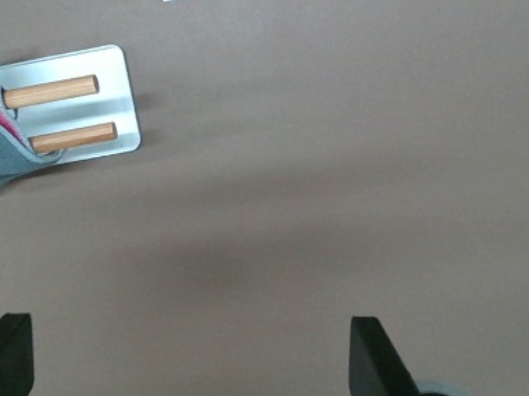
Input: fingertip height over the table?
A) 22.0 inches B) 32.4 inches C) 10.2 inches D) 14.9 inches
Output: D
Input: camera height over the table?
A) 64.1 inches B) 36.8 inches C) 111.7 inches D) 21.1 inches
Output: D
